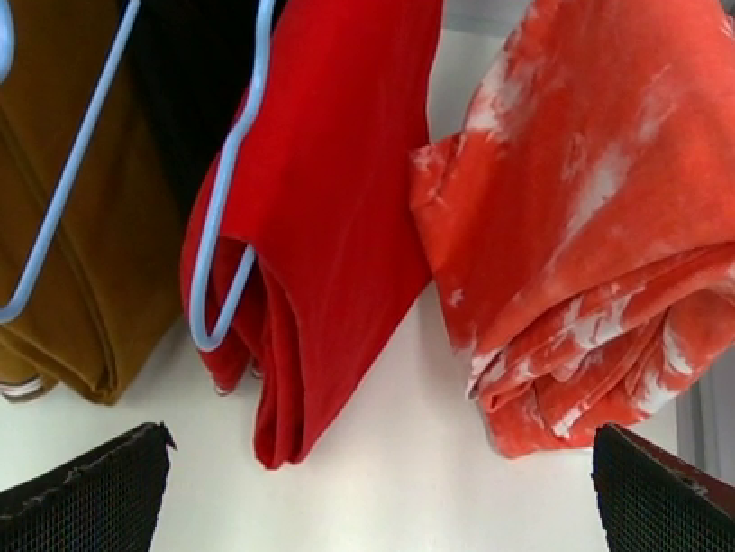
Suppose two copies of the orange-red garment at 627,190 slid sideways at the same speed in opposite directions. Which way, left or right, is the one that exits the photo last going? left
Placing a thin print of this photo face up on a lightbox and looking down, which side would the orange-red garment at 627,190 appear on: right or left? right
